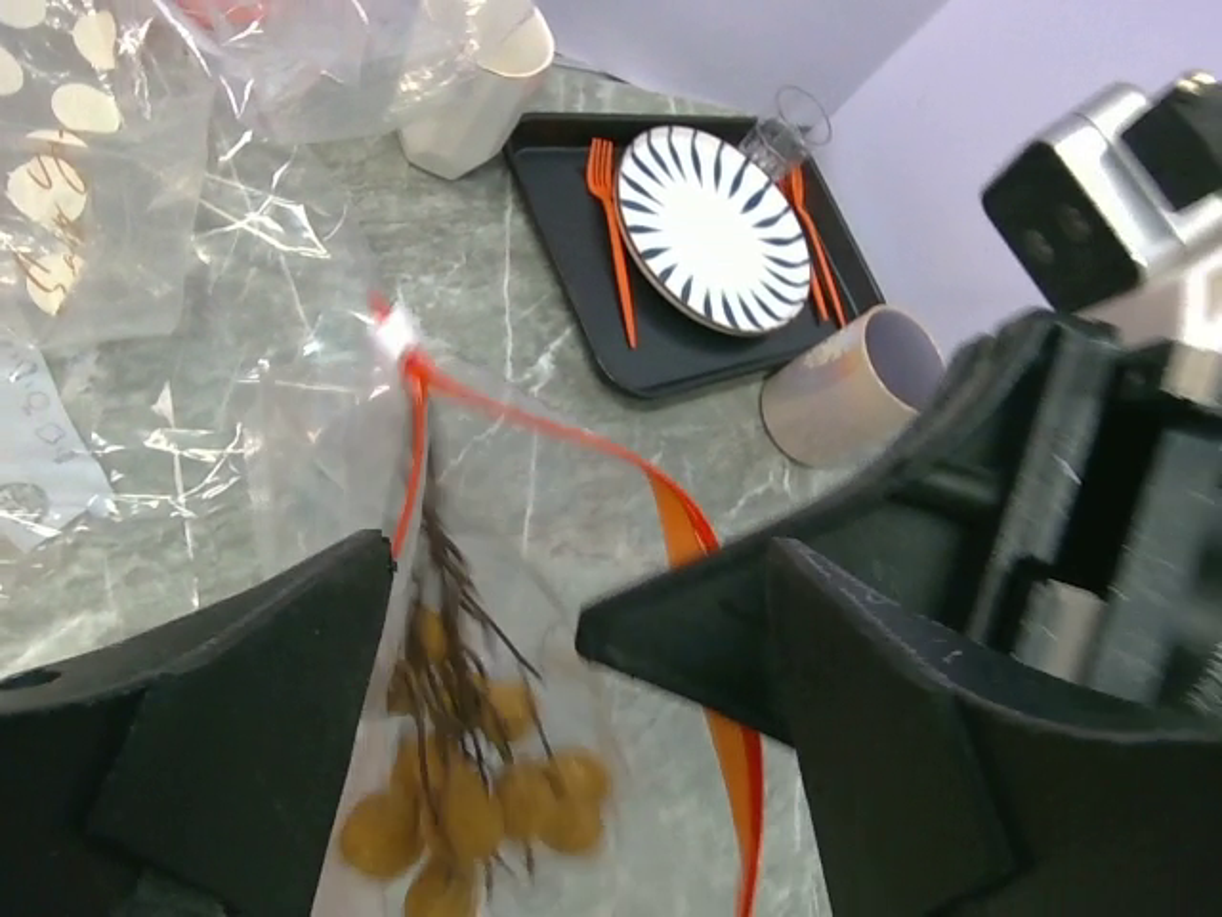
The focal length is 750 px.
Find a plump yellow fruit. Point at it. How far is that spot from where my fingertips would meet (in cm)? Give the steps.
Where the fingertips would meet: at (578, 552), depth ≈ 14.9 cm
Plump yellow fruit: at (379, 835), depth ≈ 37.1 cm
Forward = object depth − fingertip depth = 37.1 − 14.9 = 22.2 cm
Right of the fingertips ≈ -10.9 cm
Down from the fingertips ≈ 16.9 cm
Total distance = √(forward² + right² + down²) = √(22.2² + (-10.9)² + 16.9²) = 30.0 cm
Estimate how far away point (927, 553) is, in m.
0.155
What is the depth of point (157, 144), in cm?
41.5
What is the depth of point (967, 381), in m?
0.162
